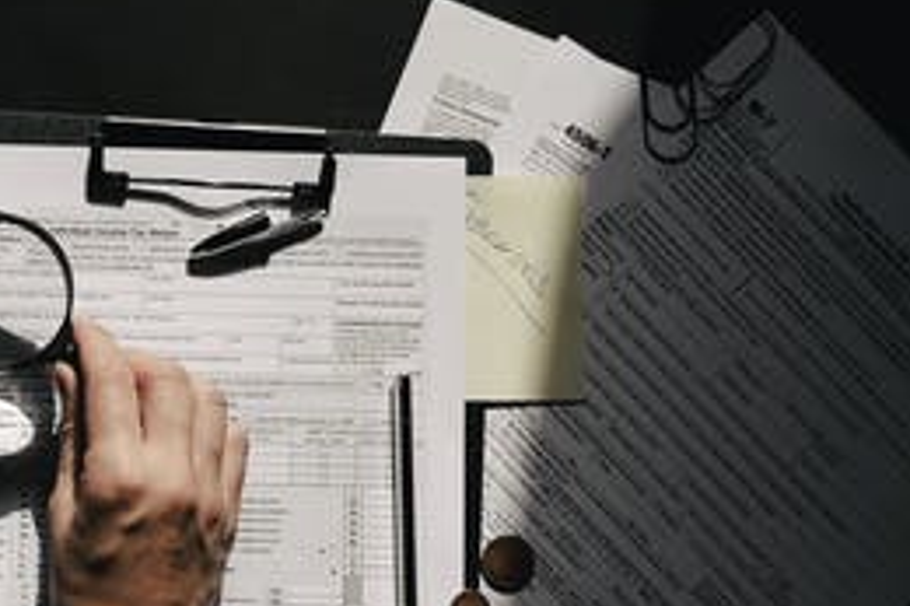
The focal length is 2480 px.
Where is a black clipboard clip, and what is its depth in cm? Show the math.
Position in the image: (257, 194)
Edge pixels: (89, 162), (327, 211)
Apparent size = sqrt((327 - 89)^2 + (211 - 162)^2) = 243 px
True size: about 9.3 cm
Distance from the camera = focal length * true size / apparent size = 2480 * 9.3 / 243 = 94.9 cm
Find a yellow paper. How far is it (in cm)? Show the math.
Position in the image: (523, 288)
Edge pixels: (523, 176), (523, 401)
Apparent size = 401 - 176 = 225 px
True size: about 8.7 cm
Distance from the camera = focal length * true size / apparent size = 2480 * 8.7 / 225 = 95.9 cm
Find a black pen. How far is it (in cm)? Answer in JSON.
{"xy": [407, 562], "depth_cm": 94.0}
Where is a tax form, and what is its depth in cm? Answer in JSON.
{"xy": [288, 565], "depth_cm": 94.4}
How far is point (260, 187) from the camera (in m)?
0.95
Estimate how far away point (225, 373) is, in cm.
94.6
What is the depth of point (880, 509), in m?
0.97
